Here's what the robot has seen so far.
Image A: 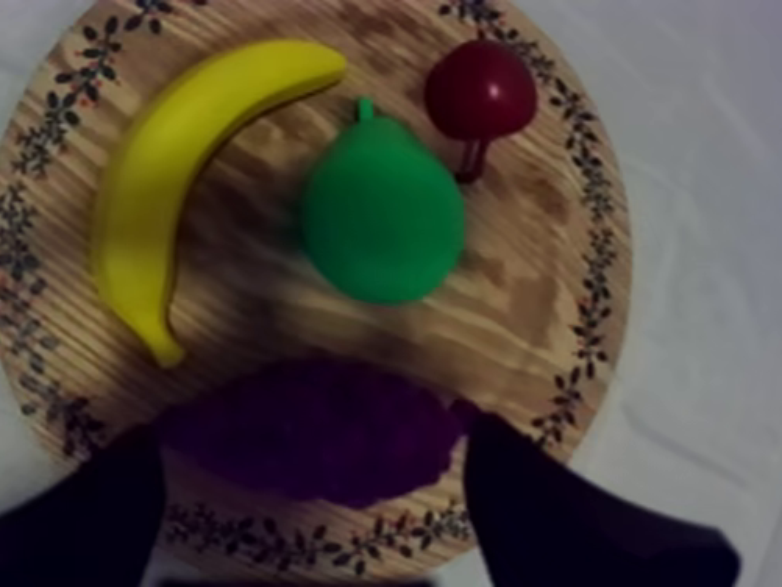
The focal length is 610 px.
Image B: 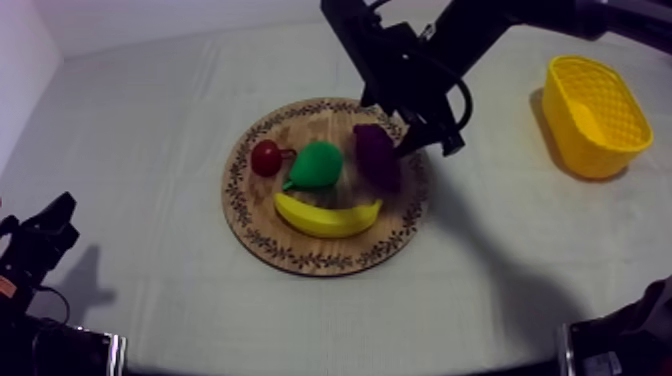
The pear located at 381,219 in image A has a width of 64 mm.
